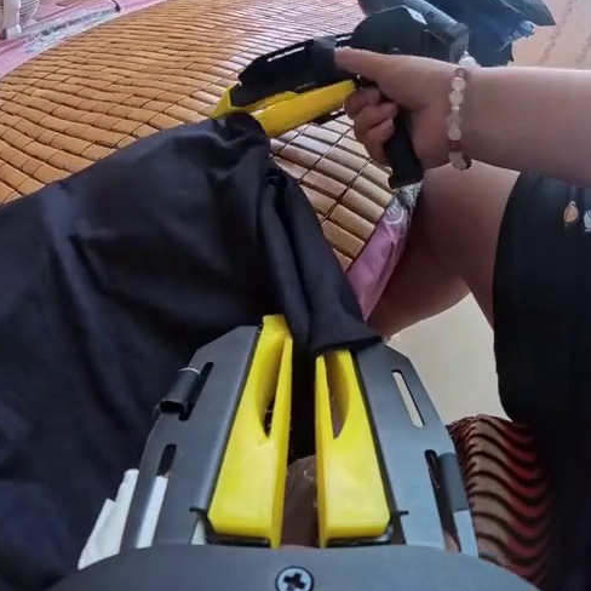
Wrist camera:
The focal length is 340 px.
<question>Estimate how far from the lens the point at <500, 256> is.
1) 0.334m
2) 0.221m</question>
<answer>2</answer>
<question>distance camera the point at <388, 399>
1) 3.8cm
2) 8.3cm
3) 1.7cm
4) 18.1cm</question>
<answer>2</answer>
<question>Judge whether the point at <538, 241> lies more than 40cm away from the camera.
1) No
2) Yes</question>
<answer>1</answer>
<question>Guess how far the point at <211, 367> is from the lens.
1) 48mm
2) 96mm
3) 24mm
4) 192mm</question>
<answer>2</answer>
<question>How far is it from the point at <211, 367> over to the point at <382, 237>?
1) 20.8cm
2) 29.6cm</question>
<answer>1</answer>
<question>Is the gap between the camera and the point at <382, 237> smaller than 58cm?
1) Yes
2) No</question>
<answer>1</answer>
